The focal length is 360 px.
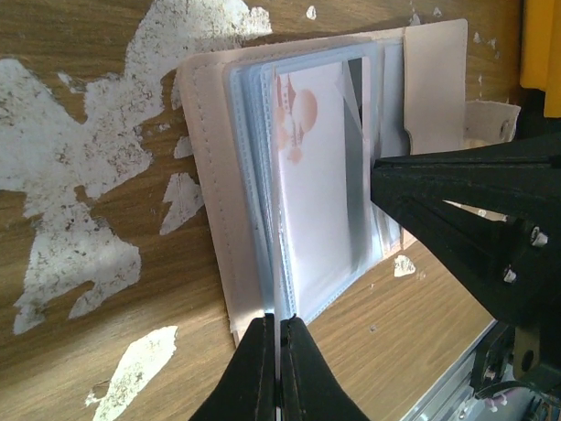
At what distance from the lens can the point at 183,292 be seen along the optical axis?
0.111m

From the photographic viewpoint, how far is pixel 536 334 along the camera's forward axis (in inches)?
4.92

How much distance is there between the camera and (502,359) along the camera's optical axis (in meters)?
0.385

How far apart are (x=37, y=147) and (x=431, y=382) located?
31.5cm

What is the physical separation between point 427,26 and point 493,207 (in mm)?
85

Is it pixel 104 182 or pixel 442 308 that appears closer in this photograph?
pixel 104 182

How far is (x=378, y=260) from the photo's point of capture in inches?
6.75

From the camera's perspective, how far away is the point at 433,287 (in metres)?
0.245

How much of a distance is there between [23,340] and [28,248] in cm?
2.3

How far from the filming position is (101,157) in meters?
0.086

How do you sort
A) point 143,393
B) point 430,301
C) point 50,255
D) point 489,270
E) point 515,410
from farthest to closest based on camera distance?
point 515,410, point 430,301, point 489,270, point 143,393, point 50,255

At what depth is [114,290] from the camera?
96 mm

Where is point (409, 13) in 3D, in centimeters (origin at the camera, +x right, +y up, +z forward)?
(5.6, 8.6, 15.5)

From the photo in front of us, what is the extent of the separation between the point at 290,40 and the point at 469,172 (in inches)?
3.07

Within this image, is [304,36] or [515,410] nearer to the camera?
[304,36]

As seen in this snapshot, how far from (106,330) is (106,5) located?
0.081m

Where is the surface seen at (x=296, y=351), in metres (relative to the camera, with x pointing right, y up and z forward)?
(0.003, -0.029, 0.072)

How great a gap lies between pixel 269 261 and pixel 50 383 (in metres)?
0.067

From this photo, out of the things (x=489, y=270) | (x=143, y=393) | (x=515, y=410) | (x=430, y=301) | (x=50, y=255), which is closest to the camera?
(x=50, y=255)

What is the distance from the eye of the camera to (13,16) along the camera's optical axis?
69mm

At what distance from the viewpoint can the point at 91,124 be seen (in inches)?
3.26

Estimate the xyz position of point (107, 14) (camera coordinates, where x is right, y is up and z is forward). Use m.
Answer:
(-0.039, 0.044, 0.080)
